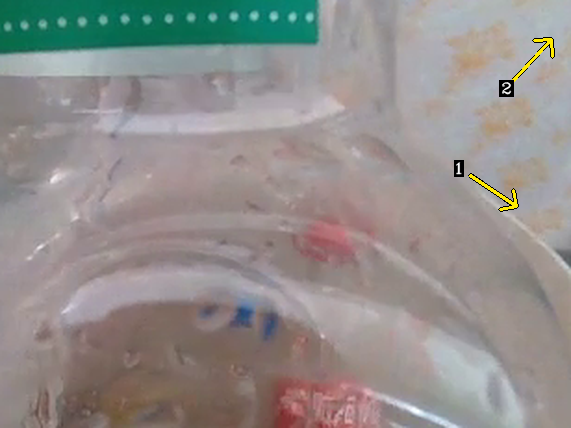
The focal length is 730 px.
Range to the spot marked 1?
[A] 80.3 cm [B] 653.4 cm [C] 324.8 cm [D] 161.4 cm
A
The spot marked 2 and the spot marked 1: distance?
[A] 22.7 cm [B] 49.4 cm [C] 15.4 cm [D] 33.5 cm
A
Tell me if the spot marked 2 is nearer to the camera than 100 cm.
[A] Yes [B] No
A
